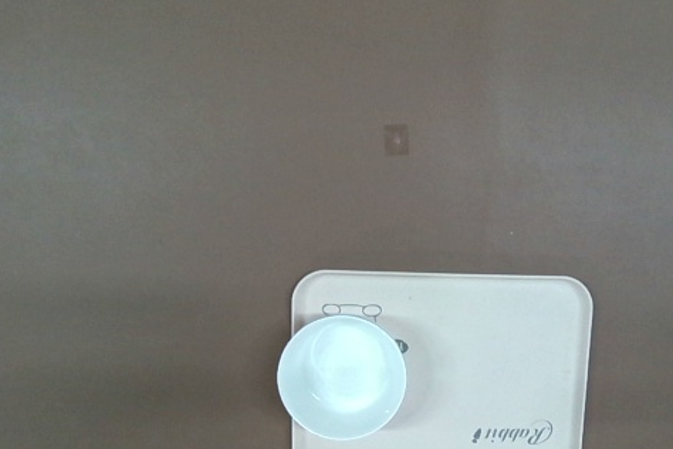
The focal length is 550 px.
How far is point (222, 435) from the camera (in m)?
0.572
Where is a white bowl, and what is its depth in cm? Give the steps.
Pixel: (341, 371)
Opposite edges: (277, 377), (405, 377)
Size in the image = 405 − 277 = 128 px
Real size ≈ 11.9 cm
Distance = focal length × real size / size in the image = 550 × 11.9 / 128 = 51.1 cm
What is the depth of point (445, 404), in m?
0.580
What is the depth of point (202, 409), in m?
0.567
